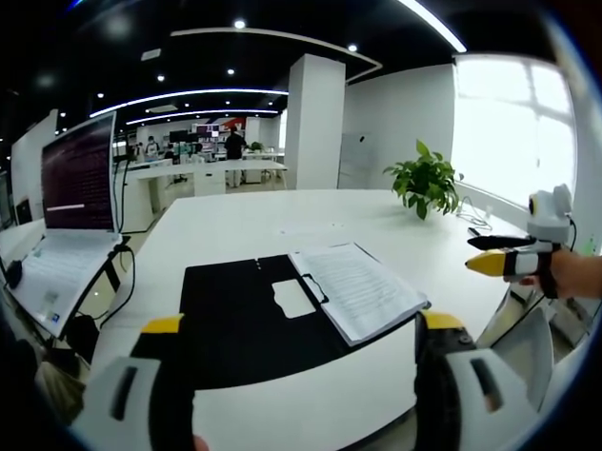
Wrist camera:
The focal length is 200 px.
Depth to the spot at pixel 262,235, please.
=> approximately 634 mm
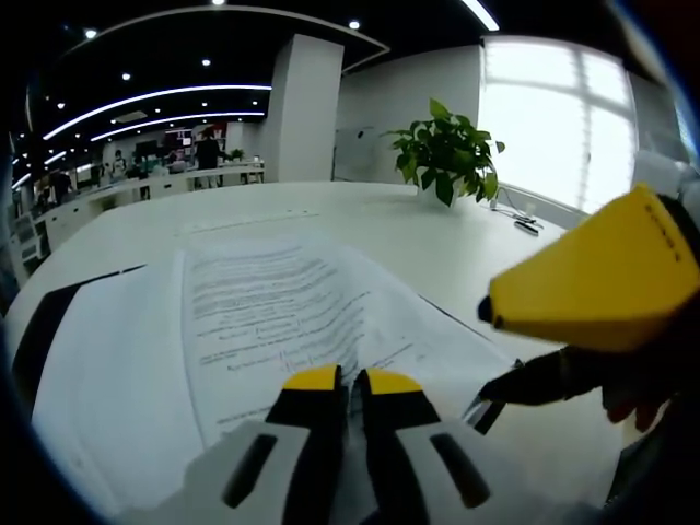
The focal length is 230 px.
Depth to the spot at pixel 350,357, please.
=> approximately 128 mm
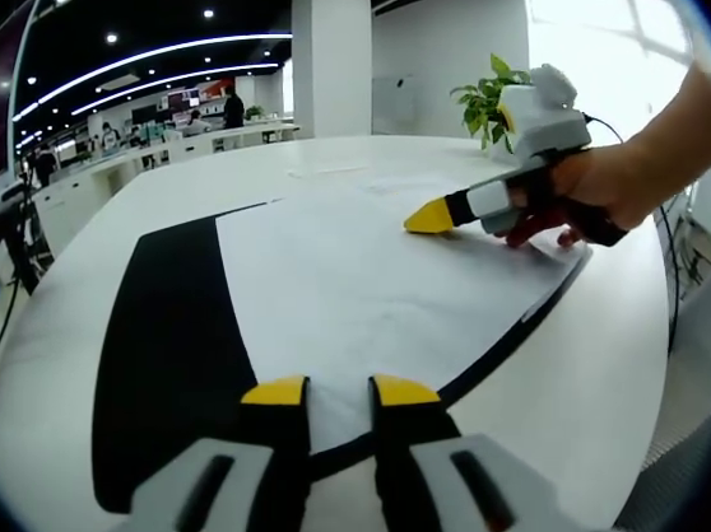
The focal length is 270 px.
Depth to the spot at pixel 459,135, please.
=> approximately 2548 mm
